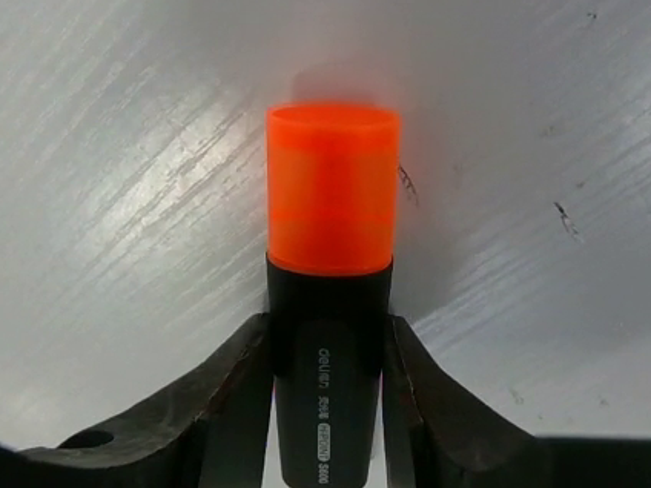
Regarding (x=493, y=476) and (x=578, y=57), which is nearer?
(x=493, y=476)

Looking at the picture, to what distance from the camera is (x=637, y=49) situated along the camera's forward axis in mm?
115

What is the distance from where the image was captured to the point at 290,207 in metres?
0.119

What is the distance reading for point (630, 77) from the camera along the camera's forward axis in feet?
0.384

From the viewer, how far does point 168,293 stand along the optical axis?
15.0 cm

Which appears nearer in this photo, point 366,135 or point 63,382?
point 366,135

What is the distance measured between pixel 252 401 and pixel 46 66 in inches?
3.23

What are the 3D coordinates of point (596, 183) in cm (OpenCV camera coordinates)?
(5.8, -1.3, 12.7)

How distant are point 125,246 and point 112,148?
0.024 metres

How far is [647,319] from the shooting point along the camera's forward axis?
14.1cm

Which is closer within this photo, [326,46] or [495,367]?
[326,46]

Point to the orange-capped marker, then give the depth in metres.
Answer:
(329, 273), 0.122 metres

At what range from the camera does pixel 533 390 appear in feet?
0.501

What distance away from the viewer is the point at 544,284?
0.456ft

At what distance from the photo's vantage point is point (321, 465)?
145 mm

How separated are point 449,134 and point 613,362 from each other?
7.3cm

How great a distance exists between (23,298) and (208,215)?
2.18 inches

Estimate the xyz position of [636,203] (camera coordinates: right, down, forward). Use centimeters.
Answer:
(6.8, -0.9, 12.8)
